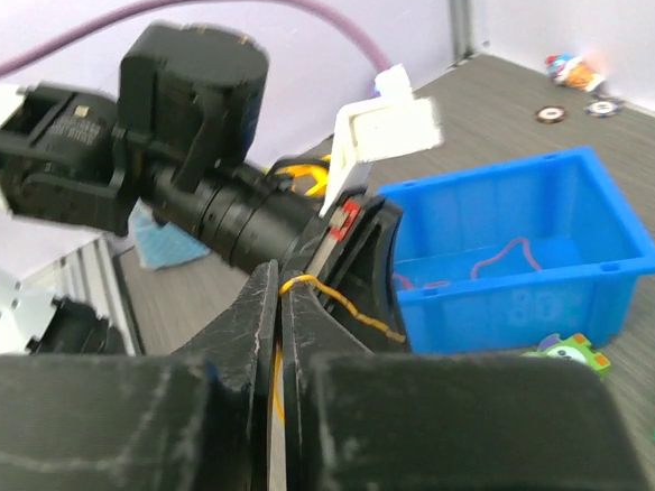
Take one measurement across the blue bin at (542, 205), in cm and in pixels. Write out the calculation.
Actual size ≈ 16.8 cm
Opposite edges: (509, 162), (543, 337)
Size in the image = √((543 − 509)² + (337 − 162)²) = 178 px
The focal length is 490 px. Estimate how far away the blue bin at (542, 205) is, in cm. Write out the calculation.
Distance = focal length × actual size / size in the image = 490 × 16.8 / 178 = 46.2 cm
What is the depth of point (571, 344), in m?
0.427
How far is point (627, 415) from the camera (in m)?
0.391
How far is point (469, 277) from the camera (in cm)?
52.6
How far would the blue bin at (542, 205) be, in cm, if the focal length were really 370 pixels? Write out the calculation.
Distance = focal length × actual size / size in the image = 370 × 16.8 / 178 = 34.9 cm
